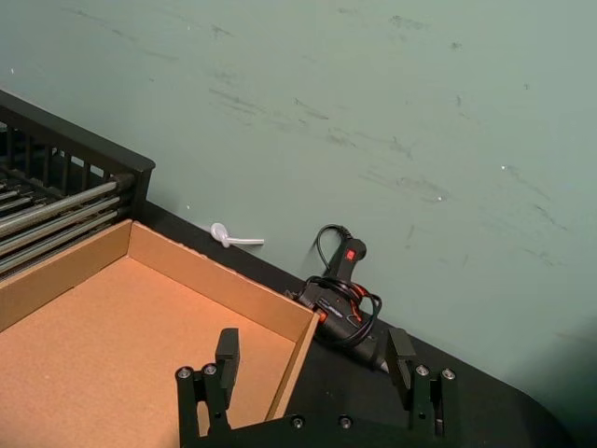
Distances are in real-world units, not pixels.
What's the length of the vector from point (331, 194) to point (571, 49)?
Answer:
Around 0.238 m, point to point.
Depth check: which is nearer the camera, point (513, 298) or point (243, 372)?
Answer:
Closer: point (243, 372)
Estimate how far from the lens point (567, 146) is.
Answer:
0.317 m or so.
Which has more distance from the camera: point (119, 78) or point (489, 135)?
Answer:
The farther one is point (119, 78).
